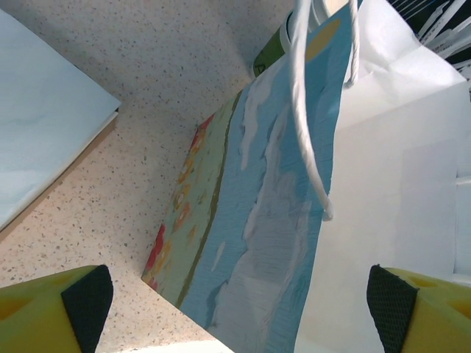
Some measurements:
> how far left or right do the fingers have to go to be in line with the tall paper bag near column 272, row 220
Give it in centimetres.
The left/right gap between the gripper fingers and the tall paper bag near column 272, row 220 measures 1.7 centimetres to the right.
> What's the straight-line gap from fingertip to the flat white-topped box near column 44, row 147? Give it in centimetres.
Measured at the fingertips, my distance to the flat white-topped box near column 44, row 147 is 24.3 centimetres.
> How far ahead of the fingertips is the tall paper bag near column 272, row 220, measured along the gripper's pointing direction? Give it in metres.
Along the gripper's pointing direction, the tall paper bag near column 272, row 220 lies ahead of the fingertips by 0.055 metres.
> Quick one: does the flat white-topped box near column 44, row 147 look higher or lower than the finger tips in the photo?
The flat white-topped box near column 44, row 147 is higher in the photo.
